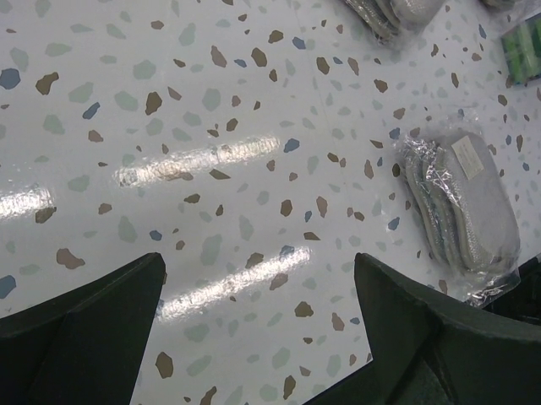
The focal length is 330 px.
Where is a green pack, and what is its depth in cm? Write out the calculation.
Location: (524, 46)
Edge pixels: (520, 23), (520, 83)
Apparent size = 83 - 23 = 60 px
Physical size ≈ 8.0 cm
Distance = focal length × physical size / apparent size = 330 × 8.0 / 60 = 44.0 cm
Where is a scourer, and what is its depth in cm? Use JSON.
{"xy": [465, 211], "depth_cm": 34.8}
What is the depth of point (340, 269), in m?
0.33
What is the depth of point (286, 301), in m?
0.30
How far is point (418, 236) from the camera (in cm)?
37.6
